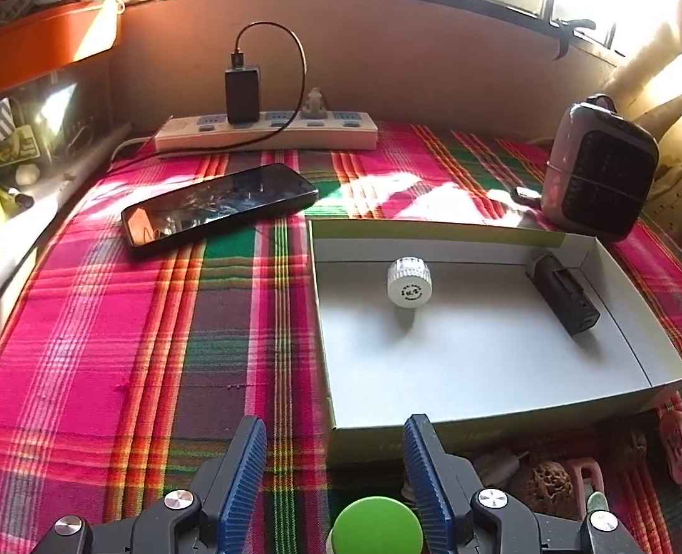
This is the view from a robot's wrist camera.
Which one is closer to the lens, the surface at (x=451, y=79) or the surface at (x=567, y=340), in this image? the surface at (x=567, y=340)
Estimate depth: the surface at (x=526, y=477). approx. 14.0 cm
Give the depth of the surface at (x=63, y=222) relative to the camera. approx. 29.6 cm
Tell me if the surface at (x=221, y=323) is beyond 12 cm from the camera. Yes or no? yes
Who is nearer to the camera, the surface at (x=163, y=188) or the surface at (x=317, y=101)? the surface at (x=163, y=188)
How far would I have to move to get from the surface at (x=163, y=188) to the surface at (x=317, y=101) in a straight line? approx. 21.1 cm
